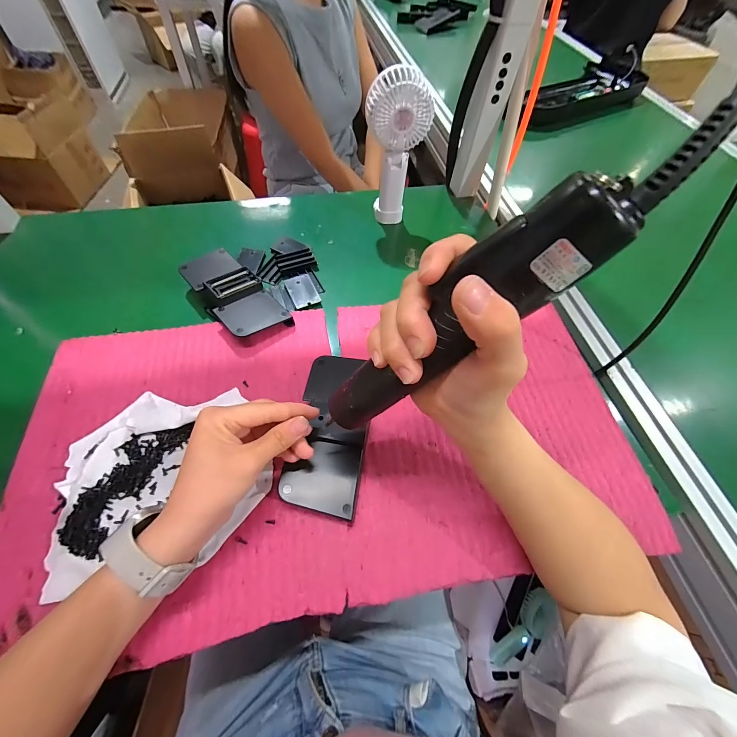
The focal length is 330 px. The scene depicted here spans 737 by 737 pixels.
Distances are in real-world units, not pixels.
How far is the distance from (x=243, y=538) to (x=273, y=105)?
0.824m

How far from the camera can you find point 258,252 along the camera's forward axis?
0.493m

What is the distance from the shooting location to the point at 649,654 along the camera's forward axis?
0.676ft

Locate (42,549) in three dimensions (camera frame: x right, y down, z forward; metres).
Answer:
(-0.275, 0.153, 0.279)

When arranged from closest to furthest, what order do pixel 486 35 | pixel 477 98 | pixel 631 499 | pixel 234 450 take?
pixel 234 450 → pixel 631 499 → pixel 486 35 → pixel 477 98

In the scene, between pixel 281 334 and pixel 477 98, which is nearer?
pixel 281 334

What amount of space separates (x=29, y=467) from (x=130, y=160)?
1.017m

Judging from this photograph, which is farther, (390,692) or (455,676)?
(455,676)

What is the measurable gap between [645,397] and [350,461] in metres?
0.367

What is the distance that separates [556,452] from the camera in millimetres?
350

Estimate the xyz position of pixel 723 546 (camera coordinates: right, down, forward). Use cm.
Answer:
(34.3, 17.2, 31.8)

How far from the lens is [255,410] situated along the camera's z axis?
0.265 metres

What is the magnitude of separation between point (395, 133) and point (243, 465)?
1.463 feet

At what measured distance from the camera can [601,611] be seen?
0.788 ft

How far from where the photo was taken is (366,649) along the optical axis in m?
0.414

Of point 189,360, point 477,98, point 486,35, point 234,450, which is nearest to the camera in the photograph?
point 234,450

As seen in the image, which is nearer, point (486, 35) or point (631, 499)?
point (631, 499)

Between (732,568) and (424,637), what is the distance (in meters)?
0.337

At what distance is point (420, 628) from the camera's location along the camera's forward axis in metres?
0.438

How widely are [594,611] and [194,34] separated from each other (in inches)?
99.87

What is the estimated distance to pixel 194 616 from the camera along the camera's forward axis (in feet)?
0.861

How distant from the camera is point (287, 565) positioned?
284 mm

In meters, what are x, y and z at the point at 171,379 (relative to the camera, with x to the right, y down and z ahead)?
(-0.222, 0.013, 0.373)
